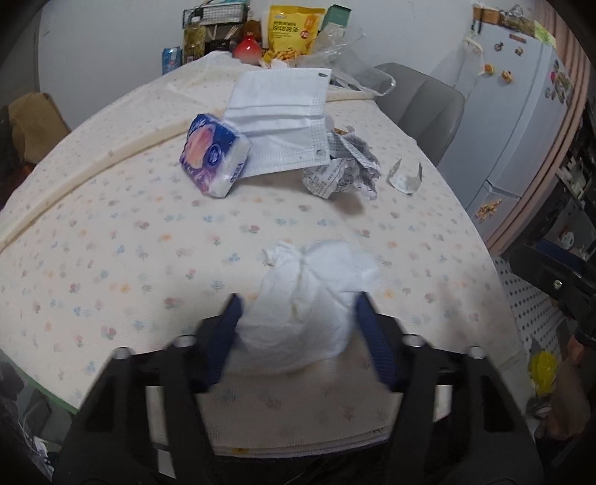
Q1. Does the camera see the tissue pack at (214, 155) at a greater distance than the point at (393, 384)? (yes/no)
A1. Yes.

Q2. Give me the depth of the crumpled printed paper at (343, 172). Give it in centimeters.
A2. 16.6

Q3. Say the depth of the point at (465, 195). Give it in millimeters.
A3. 959

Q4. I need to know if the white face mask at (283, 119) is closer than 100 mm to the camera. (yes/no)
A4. No.

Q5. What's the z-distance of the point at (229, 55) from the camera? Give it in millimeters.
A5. 433

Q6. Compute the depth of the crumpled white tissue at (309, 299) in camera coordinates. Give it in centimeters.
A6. 12.6

